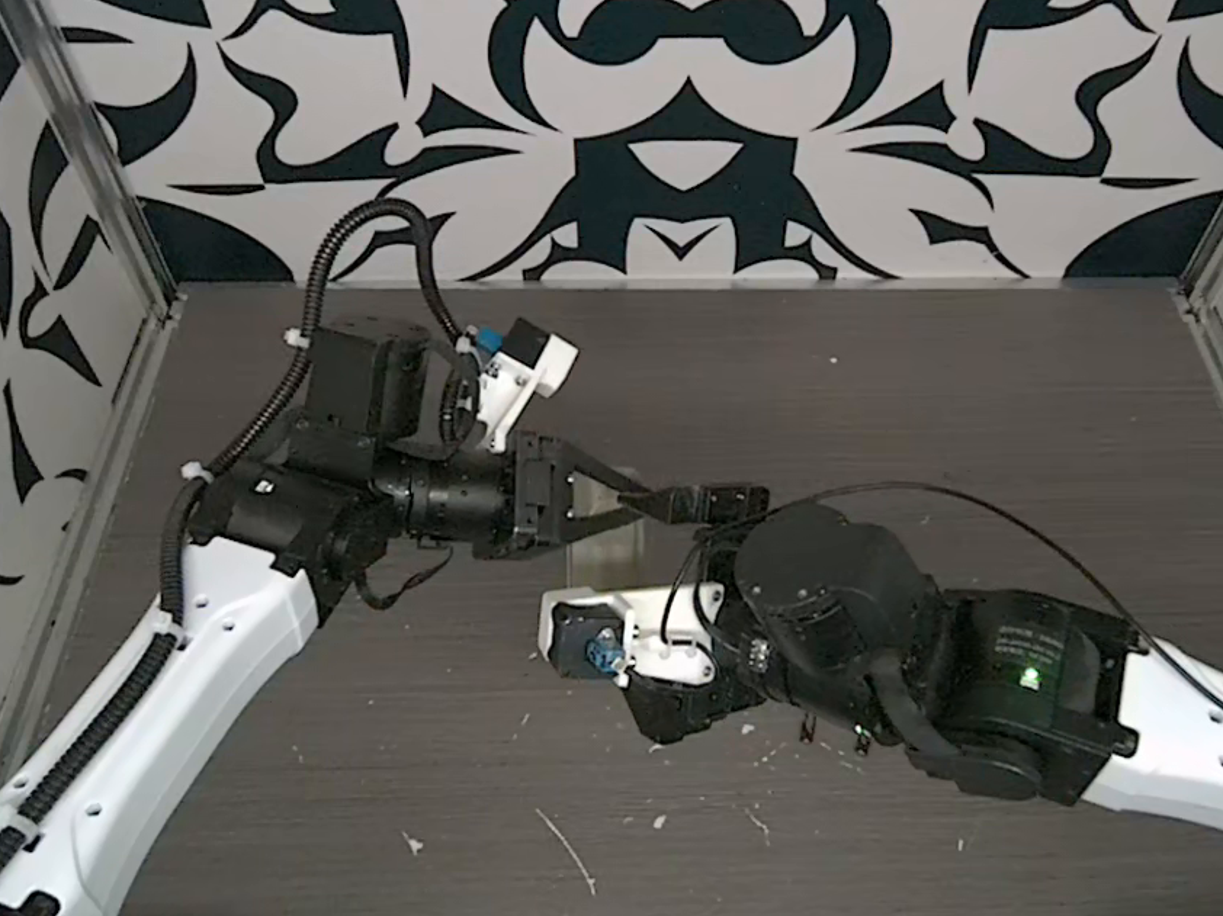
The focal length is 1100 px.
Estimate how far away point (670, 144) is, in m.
1.138
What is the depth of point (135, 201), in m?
1.177
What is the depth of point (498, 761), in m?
0.892
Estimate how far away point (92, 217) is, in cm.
115.4
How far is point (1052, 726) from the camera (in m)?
0.445
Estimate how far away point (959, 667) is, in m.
0.484
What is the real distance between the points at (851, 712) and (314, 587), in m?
0.263
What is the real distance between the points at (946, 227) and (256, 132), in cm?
74.3
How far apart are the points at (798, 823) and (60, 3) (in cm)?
96.6
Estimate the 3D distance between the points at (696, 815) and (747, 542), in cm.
46.4
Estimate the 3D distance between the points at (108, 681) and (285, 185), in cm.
79.0
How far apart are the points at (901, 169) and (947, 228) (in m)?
0.102
